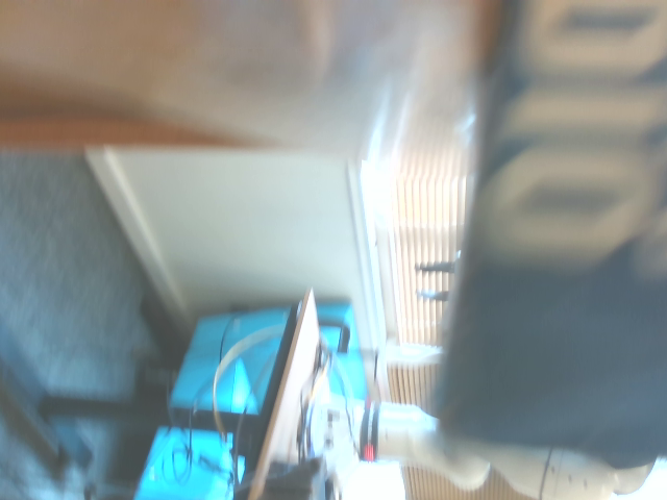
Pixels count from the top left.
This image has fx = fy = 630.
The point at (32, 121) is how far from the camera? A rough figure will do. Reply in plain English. I'd say 556mm.
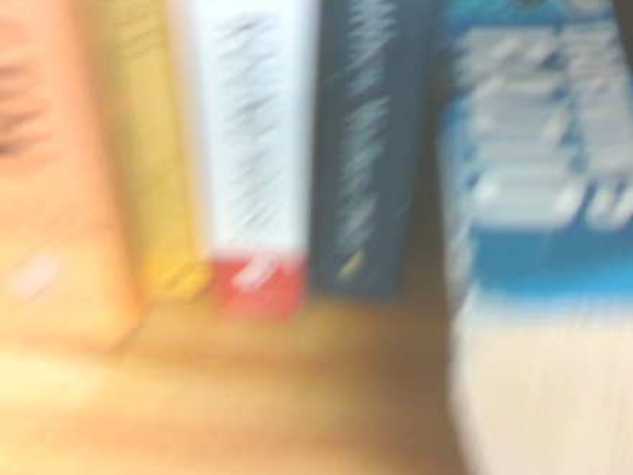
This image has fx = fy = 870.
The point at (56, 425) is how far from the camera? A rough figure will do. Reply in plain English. I'd say 186mm.
